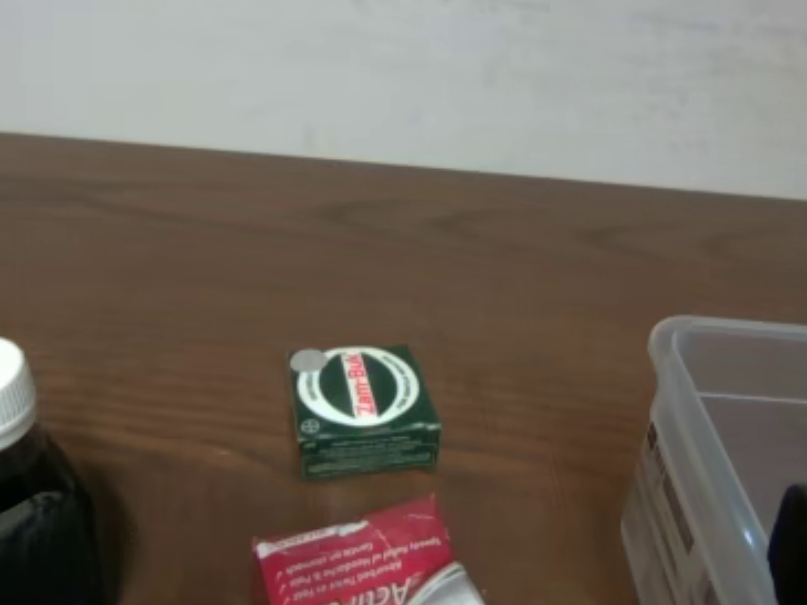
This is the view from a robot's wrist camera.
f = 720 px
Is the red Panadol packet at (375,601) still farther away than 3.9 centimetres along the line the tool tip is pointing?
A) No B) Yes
B
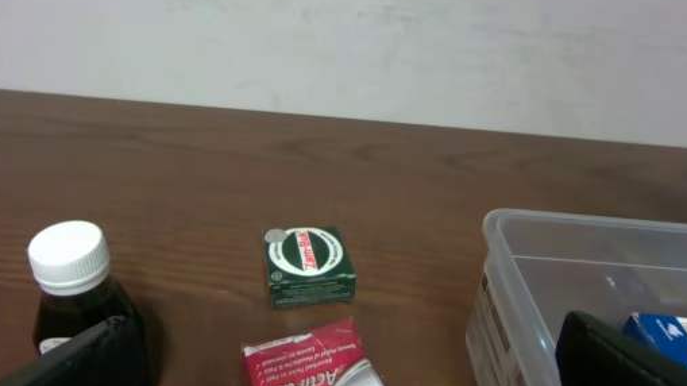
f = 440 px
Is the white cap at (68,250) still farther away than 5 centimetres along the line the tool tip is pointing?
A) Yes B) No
A
